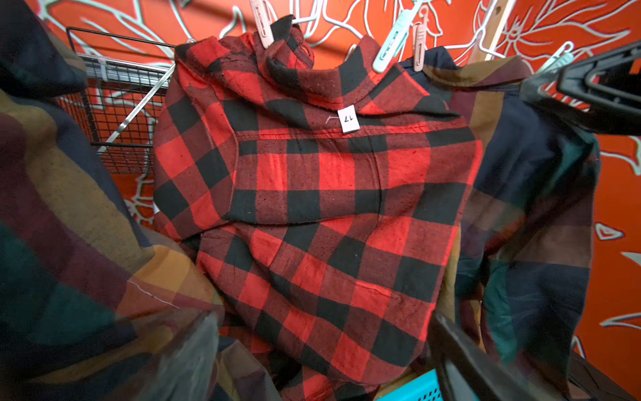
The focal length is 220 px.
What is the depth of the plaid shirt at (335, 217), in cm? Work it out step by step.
Physical size ~ 36.0 cm
Edge pixels: (155, 170), (450, 248)
Apparent size = sqrt((450 - 155)**2 + (248 - 170)**2) = 305 px
Depth = focal length * physical size / apparent size = 220 * 36.0 / 305 = 26.0 cm
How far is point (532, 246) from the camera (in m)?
0.34
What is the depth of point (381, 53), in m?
0.22
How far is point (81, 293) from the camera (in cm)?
15.8
